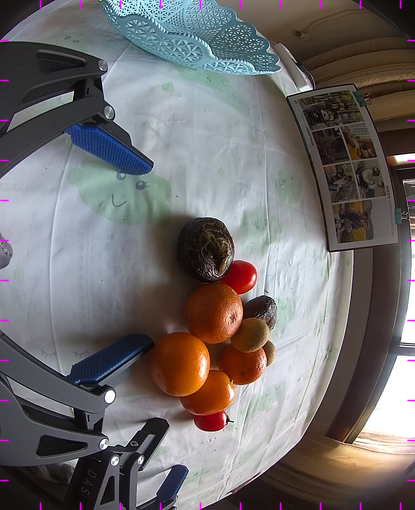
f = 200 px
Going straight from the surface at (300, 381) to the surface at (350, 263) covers twenty-six centimetres.
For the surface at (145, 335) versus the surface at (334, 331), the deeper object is the surface at (334, 331).
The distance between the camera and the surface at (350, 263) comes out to thirty-three centimetres.
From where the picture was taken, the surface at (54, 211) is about eight centimetres away.
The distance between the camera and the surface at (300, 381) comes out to twenty-five centimetres.
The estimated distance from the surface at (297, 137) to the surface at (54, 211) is thirty-three centimetres.
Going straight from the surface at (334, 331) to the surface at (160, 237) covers forty-one centimetres.
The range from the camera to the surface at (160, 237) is twelve centimetres.
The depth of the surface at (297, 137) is twenty-five centimetres.
